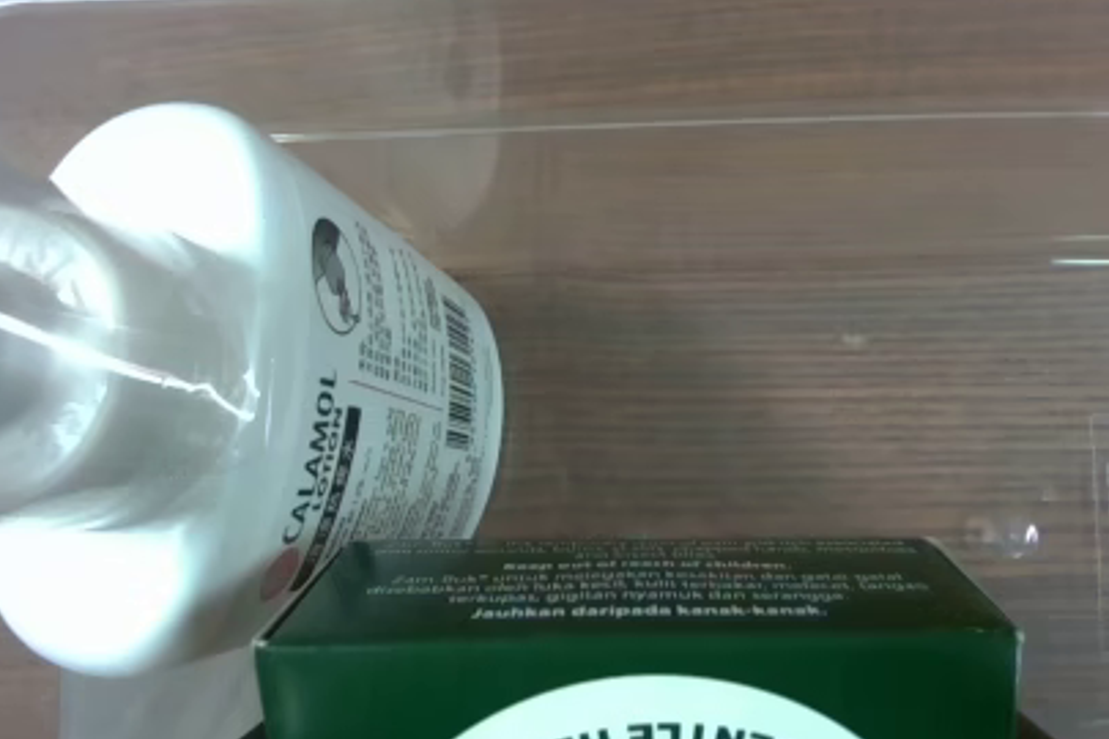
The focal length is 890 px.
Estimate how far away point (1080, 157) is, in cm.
18.9
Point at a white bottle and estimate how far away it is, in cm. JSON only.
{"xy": [225, 409], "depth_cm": 8.5}
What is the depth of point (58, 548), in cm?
8.4
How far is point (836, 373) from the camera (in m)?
0.187
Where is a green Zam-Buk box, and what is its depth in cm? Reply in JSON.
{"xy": [644, 718], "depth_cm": 6.9}
